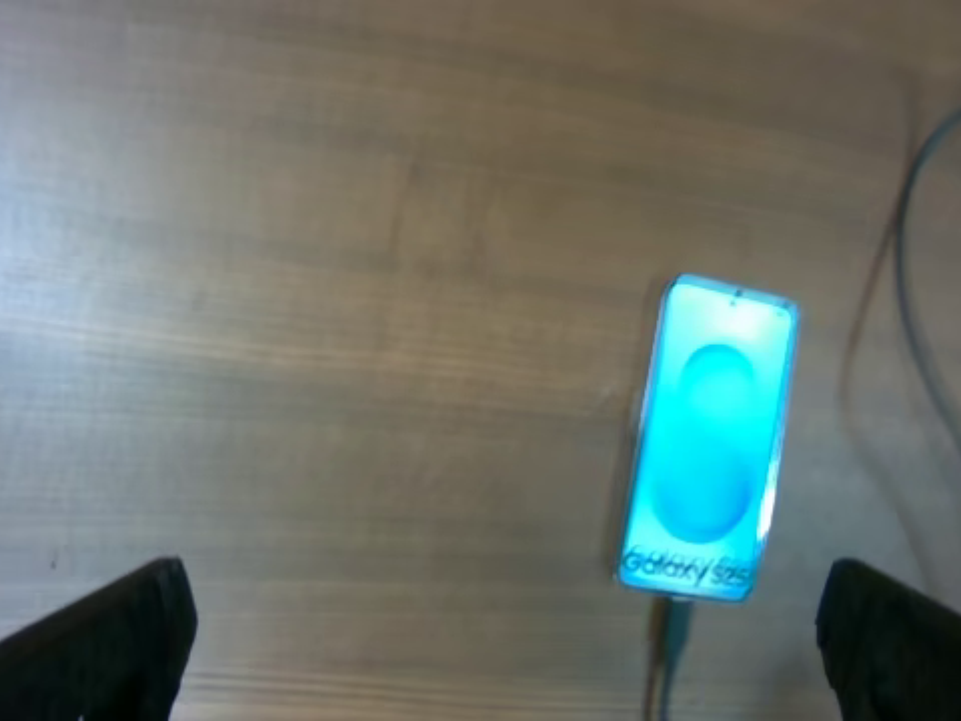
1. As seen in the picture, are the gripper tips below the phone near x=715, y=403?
Yes.
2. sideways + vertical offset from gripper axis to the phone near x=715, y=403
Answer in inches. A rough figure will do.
You'd move 4 inches right and 3 inches down.
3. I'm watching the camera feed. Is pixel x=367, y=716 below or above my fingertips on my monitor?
In the image, pixel x=367, y=716 is below the fingertips.
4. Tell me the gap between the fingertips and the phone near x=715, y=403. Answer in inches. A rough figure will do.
I estimate 9 inches.
